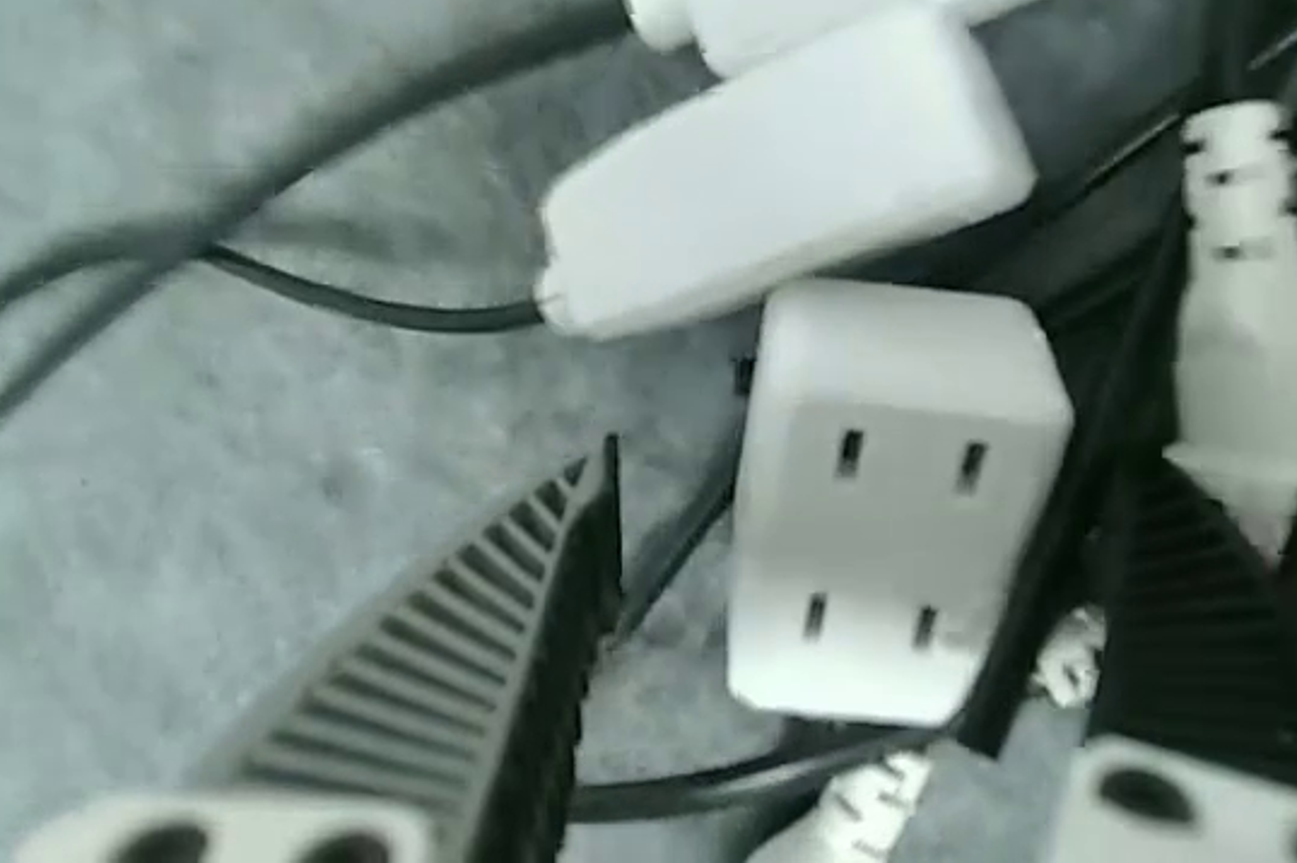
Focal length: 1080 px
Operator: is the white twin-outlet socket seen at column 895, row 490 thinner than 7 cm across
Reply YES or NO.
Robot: YES.
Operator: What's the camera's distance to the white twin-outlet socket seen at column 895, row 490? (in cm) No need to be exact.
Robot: 12 cm.
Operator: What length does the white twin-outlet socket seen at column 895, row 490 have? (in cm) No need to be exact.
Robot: 5 cm.
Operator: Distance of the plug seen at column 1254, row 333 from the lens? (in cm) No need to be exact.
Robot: 11 cm.
